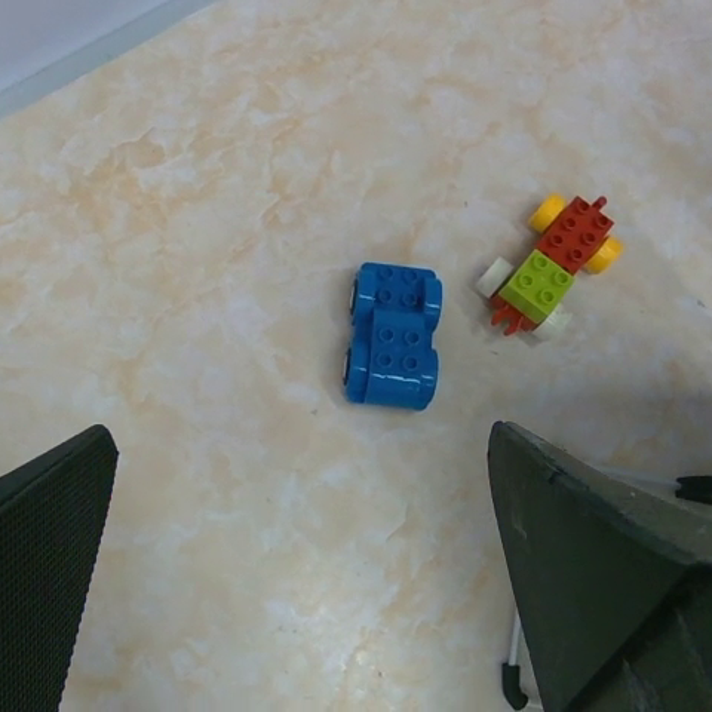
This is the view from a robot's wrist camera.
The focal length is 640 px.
Question: Moving a pointer leftward across the image, is the green brick at pixel column 537, row 285 reached after the blue toy at pixel column 398, row 292?
Answer: no

Question: If this photo were mirrored by mistake, on which side of the blue toy at pixel column 398, row 292 would the green brick at pixel column 537, row 285 appear, left or right?
Answer: left

